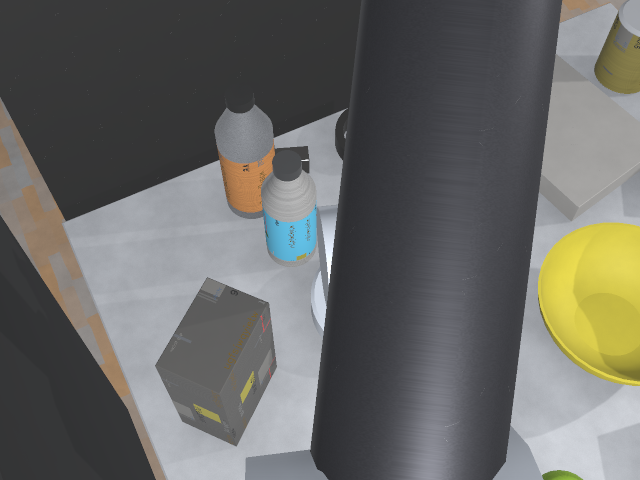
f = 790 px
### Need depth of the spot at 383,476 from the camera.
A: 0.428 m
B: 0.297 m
B: 0.297 m

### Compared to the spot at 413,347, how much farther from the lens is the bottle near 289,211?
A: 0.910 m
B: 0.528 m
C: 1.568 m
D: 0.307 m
B: 0.528 m

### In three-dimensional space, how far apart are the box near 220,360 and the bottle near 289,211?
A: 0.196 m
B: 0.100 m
A: 0.196 m

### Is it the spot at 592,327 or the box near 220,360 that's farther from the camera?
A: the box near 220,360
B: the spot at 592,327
B: the spot at 592,327

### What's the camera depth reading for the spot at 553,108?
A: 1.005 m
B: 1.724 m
A: 1.005 m

